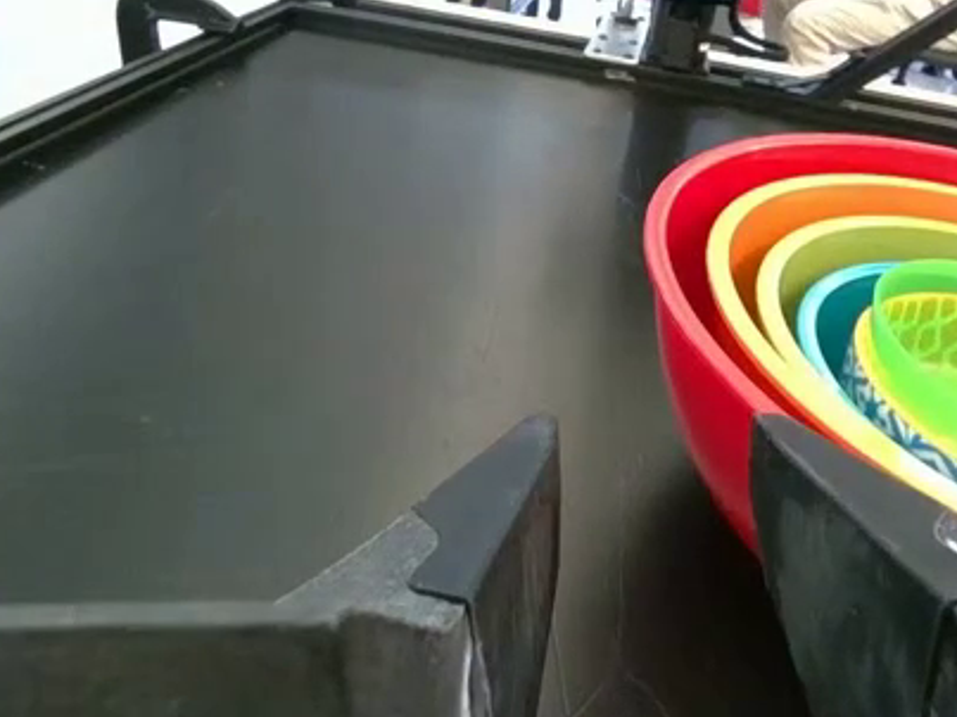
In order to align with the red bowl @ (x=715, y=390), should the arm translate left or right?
right
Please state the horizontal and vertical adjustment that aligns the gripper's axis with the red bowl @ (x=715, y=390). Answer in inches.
right 0.9 in, then down 1.0 in
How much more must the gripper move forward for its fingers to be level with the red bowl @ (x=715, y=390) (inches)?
3.0 in
